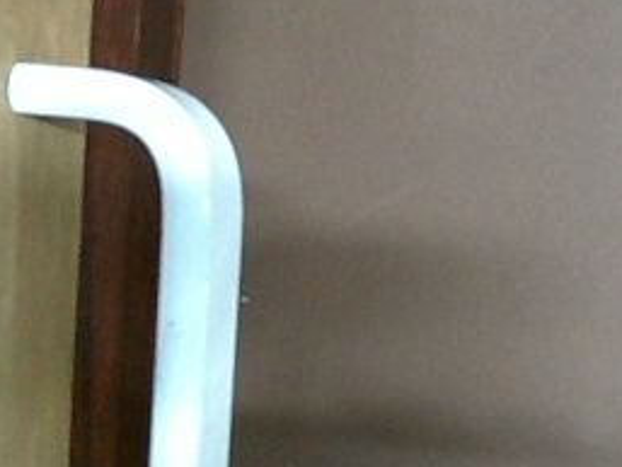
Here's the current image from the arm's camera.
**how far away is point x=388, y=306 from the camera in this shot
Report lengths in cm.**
The camera is 28.4 centimetres from point x=388, y=306.

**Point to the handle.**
x=197, y=424

